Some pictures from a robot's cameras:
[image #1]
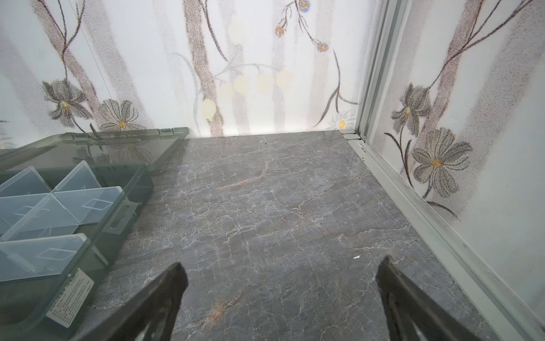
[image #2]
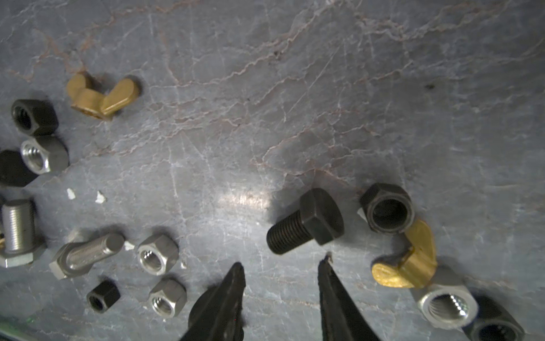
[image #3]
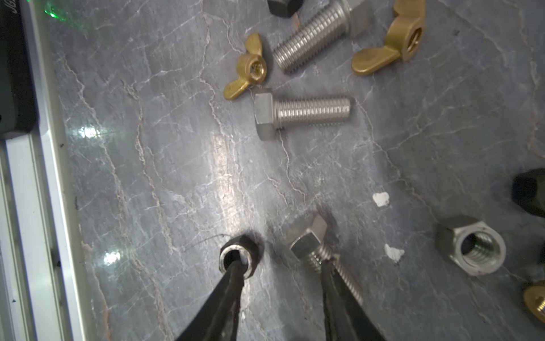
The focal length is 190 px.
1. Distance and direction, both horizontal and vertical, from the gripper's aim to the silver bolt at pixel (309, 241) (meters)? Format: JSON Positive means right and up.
{"right_m": 0.016, "up_m": 0.014}
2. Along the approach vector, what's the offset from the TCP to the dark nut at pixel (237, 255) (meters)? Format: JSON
{"result_m": 0.022}
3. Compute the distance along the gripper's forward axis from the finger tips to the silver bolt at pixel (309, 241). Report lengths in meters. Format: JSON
{"result_m": 0.006}
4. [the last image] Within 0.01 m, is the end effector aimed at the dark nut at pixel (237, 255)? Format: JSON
{"result": false}
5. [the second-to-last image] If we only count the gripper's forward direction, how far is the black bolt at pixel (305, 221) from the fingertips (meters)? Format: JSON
{"result_m": 0.005}
